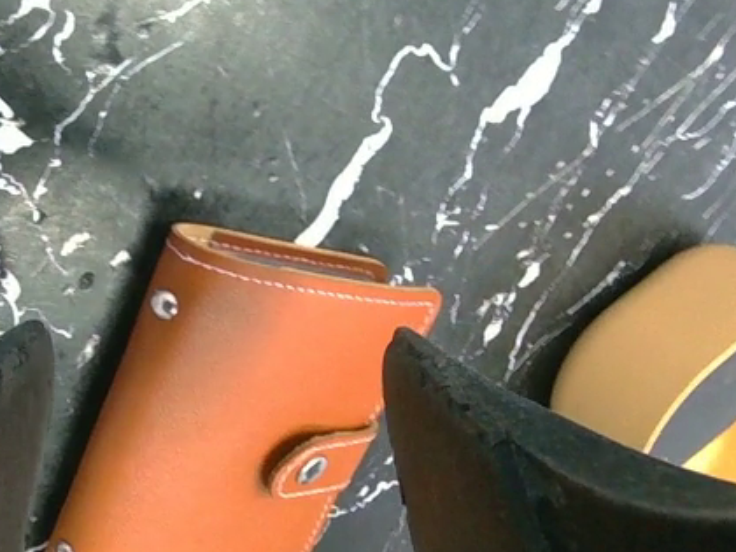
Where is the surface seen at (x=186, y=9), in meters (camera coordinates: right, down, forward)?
(-0.035, -0.052, 0.143)

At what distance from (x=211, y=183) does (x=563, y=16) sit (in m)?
0.106

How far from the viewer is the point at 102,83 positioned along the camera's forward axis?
0.459ft

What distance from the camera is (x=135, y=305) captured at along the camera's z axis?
0.171 m

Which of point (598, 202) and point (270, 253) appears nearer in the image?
point (270, 253)

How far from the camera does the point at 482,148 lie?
214 mm

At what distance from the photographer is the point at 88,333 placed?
16.7 centimetres

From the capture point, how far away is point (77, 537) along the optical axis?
178mm

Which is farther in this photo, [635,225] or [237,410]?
[635,225]

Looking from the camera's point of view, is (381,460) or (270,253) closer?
(270,253)

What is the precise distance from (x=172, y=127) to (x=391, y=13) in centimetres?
5.7

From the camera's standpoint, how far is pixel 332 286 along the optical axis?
17.5 cm

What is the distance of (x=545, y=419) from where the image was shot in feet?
0.332

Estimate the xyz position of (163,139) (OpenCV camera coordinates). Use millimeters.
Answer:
(-43, -29, 154)

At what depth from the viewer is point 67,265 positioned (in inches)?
6.10

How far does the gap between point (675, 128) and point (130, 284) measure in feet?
0.614

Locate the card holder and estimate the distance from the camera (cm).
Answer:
(240, 421), 18.0 cm

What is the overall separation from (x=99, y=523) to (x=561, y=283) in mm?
170
